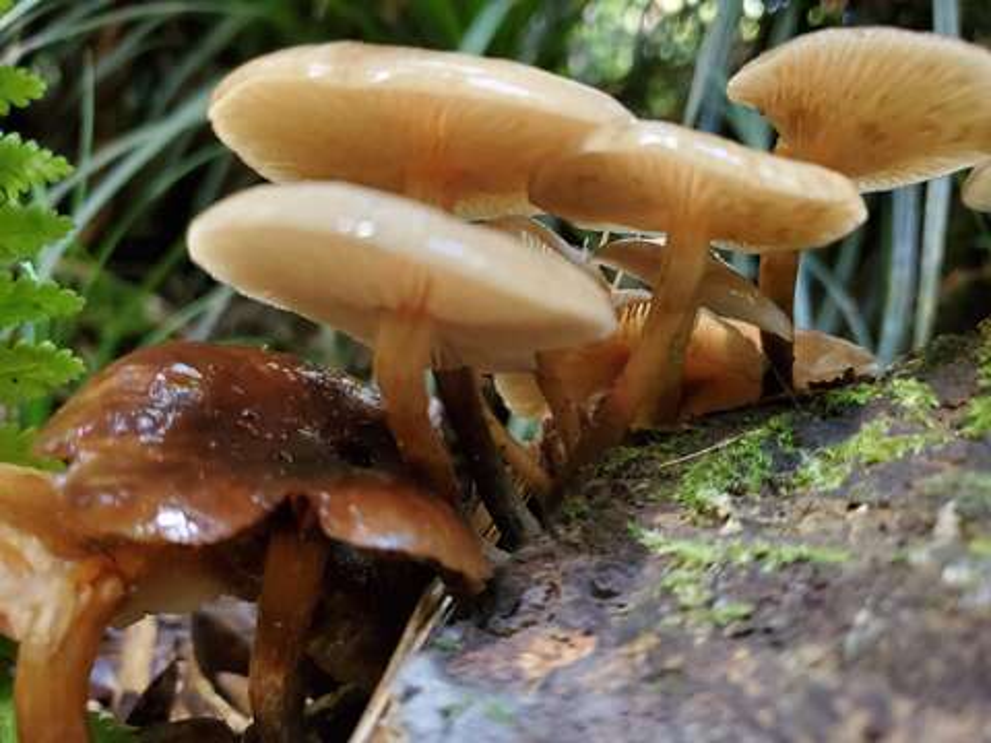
Depth estimate for the mushroom at (407, 120), please.
(1) 23.8 centimetres (2) 6.4 centimetres (3) 12.4 centimetres (4) 46.0 centimetres
(1) 23.8 centimetres
Give me the range from the camera to the curved mushroom stem at (653, 351).
(1) 25.6 centimetres (2) 44.7 centimetres (3) 14.6 centimetres (4) 78.2 centimetres
(1) 25.6 centimetres
How wide is the curved mushroom stem at (653, 351), so I know how far to open the claw?
0.7 centimetres
Find the real distance, not the image one, between the curved mushroom stem at (653, 351) and the mushroom at (407, 120).
(1) 5.1 centimetres (2) 3.1 centimetres (3) 8.2 centimetres (4) 13.3 centimetres
(1) 5.1 centimetres
